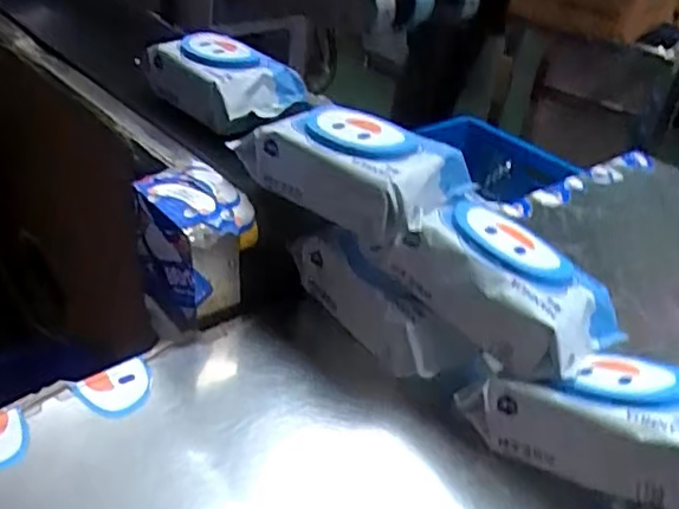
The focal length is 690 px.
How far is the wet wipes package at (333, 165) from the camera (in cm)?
63.2
